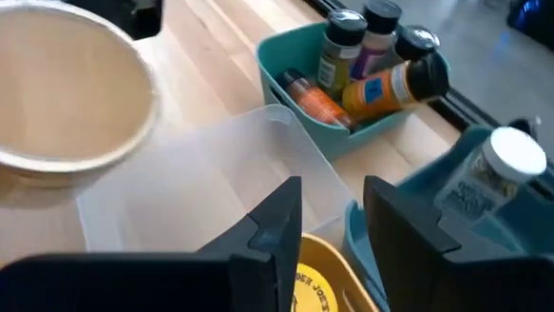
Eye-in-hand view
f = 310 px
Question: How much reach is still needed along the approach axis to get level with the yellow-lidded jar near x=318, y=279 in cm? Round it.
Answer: It's 4 cm.

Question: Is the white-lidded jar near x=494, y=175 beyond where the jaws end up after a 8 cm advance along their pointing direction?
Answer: yep

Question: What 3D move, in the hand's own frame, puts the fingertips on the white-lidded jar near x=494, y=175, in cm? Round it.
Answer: It's 15 cm right, 6 cm down and 13 cm forward in the gripper's frame.

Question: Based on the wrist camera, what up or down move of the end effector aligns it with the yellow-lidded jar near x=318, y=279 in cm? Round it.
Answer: Approximately 8 cm down.

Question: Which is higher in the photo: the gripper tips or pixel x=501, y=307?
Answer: In the photo, the gripper tips appear higher than pixel x=501, y=307.

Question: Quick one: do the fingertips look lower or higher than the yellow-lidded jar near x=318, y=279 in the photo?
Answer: The fingertips are higher in the photo.

